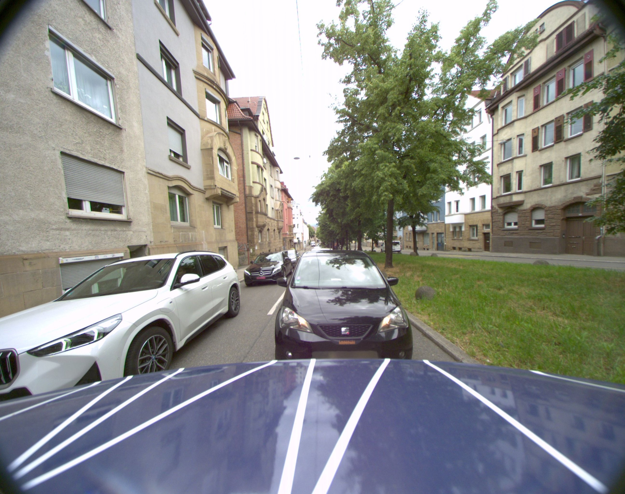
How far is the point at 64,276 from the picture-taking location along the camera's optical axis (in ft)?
18.7

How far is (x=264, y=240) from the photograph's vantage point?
86.4 feet

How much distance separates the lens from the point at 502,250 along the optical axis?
21.9 m

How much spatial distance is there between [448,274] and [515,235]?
17.9 meters

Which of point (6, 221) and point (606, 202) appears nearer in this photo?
point (6, 221)

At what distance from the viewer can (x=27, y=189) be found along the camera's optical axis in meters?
5.05

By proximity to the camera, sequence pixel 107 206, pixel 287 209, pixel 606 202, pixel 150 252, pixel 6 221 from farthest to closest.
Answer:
pixel 287 209 → pixel 150 252 → pixel 107 206 → pixel 606 202 → pixel 6 221

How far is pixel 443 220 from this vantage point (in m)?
32.3

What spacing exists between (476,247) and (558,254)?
8.89 meters

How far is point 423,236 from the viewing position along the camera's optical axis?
38761 mm

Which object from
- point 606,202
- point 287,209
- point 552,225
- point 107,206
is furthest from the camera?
point 287,209

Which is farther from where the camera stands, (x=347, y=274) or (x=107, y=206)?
(x=107, y=206)

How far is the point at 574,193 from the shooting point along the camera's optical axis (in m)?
15.7

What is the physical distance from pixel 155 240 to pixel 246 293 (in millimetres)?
4292

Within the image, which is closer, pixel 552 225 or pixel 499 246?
pixel 552 225

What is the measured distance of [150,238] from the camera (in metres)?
8.67

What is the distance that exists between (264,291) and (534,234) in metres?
23.2

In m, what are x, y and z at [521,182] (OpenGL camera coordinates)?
(21.09, 6.75, -22.31)

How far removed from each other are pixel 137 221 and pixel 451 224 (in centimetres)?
3396

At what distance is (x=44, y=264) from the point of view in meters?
5.24

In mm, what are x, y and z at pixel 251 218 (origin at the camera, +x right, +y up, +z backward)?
(-6342, 3157, -22283)

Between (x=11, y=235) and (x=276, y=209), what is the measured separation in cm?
3034

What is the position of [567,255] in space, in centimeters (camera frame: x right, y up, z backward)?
(1888, -47, -1634)
